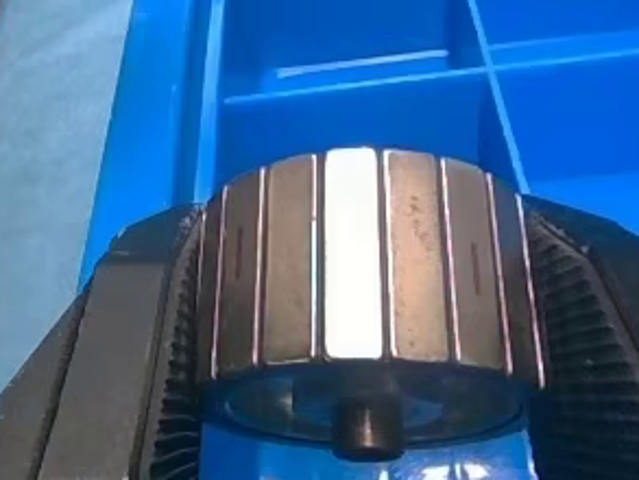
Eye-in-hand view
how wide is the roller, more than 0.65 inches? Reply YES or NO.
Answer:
YES
